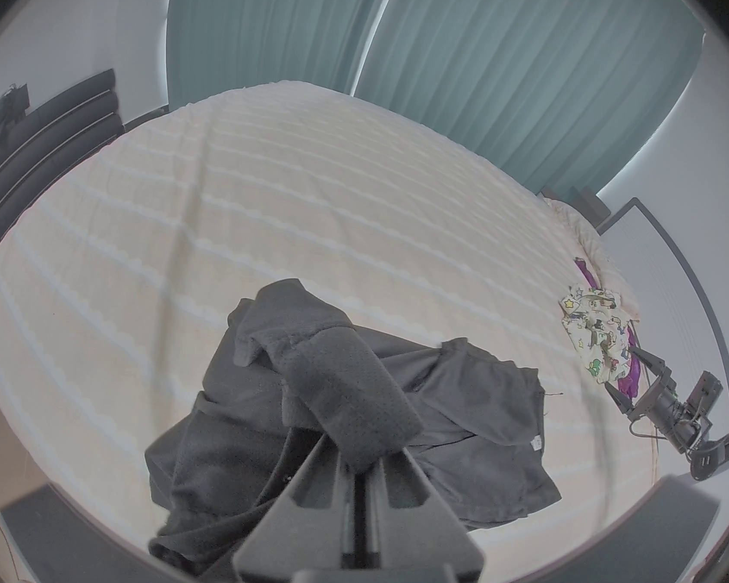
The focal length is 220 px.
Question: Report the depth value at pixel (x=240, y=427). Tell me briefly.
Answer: I'd say 143 mm.

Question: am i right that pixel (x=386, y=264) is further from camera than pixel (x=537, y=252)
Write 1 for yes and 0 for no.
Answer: 0

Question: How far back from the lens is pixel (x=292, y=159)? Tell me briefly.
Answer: Pixel (x=292, y=159) sits about 391 mm away.

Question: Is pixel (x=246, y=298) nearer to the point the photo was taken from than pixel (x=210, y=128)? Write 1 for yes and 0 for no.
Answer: 1

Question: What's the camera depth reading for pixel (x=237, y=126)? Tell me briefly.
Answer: Its depth is about 420 mm.

